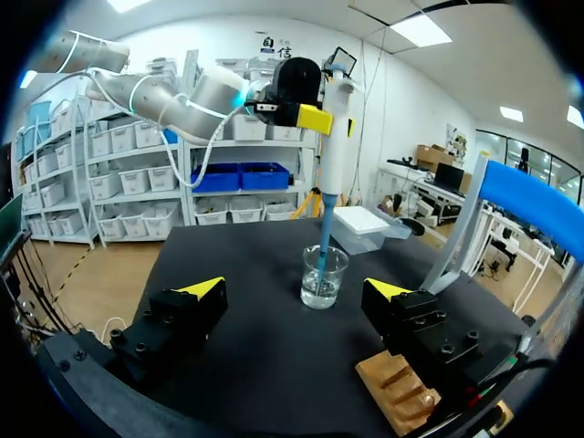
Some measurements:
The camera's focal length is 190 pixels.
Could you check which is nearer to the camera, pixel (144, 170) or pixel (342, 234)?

Pretty sure it's pixel (342, 234).

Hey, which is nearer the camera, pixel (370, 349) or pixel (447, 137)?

It looks like pixel (370, 349) is nearer.

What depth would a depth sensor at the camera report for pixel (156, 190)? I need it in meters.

The depth is 1.43 metres.

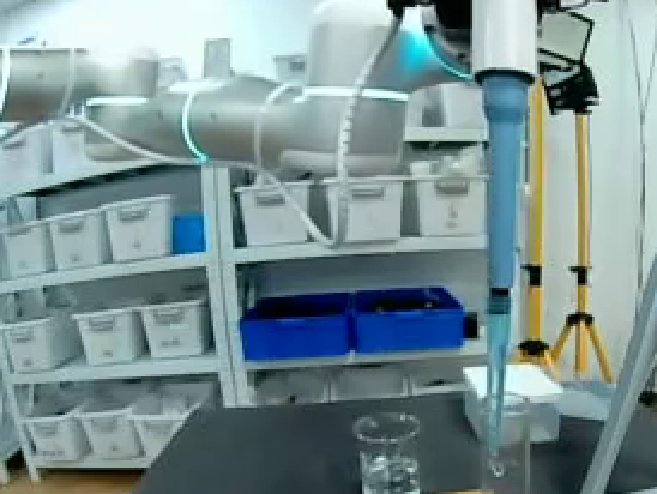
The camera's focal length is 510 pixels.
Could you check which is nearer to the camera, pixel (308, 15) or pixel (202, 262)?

Pretty sure it's pixel (202, 262).

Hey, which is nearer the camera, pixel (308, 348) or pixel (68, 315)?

It looks like pixel (308, 348) is nearer.

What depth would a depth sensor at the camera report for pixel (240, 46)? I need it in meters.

The depth is 2.42 metres.

